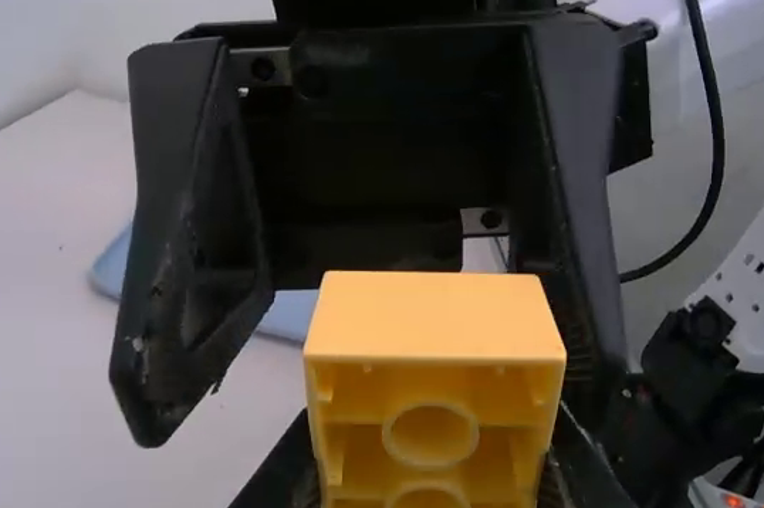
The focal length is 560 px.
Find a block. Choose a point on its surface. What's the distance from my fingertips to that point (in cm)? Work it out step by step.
Where the fingertips would meet: at (414, 436), depth ≈ 9.5 cm
Block: at (435, 368), depth ≈ 6.8 cm
Ahead = object depth − fingertip depth = 6.8 − 9.5 = -2.7 cm
Right of the fingertips ≈ 0.2 cm
Down from the fingertips ≈ -1.8 cm
Total distance = √(ahead² + right² + down²) = √((-2.7)² + 0.2² + (-1.8)²) = 3.3 cm
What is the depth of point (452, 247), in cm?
15.0
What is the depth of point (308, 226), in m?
0.14
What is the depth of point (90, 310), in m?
0.48
